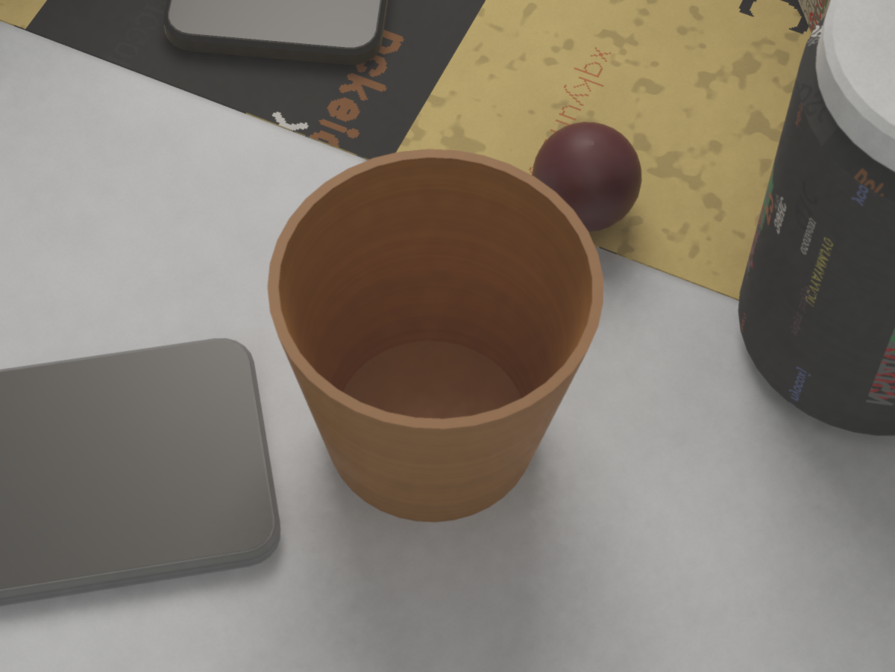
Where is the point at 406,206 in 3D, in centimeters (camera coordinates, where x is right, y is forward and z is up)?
(-1.2, 57.9, 3.7)

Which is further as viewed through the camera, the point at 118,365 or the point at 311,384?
the point at 118,365

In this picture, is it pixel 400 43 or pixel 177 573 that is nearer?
pixel 177 573

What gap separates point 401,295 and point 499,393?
4.2 centimetres

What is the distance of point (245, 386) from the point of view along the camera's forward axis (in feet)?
1.991

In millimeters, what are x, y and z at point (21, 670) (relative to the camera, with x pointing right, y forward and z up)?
(-119, 565, -94)

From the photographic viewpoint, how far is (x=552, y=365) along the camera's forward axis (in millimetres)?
581

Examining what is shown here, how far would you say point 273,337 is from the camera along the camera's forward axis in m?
0.626

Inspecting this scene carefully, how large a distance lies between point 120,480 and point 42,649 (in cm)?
5.4

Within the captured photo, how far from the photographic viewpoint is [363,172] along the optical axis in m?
0.563

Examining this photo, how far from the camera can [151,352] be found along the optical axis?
0.613 m

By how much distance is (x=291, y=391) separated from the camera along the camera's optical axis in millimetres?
616

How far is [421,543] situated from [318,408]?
0.067 metres

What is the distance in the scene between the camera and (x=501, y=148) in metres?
0.667

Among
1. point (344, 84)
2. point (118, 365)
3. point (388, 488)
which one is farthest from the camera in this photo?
point (344, 84)

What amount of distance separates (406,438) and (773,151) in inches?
8.02

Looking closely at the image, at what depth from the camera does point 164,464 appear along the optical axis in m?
0.592

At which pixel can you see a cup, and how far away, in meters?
(434, 324), 0.616 meters
